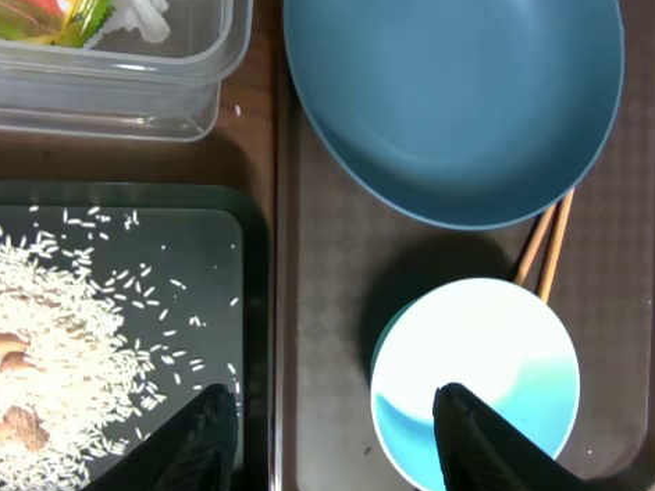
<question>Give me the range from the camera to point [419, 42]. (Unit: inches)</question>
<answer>About 10.9 in from the camera.</answer>
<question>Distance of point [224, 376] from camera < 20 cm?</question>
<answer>Nope.</answer>
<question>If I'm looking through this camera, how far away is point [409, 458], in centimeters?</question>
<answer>That's 24.4 cm.</answer>
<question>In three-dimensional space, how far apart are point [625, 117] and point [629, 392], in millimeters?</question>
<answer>It's about 204 mm.</answer>
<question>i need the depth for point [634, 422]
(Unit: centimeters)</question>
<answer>Around 33.4 cm.</answer>
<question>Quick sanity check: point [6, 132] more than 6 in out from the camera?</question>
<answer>Yep.</answer>
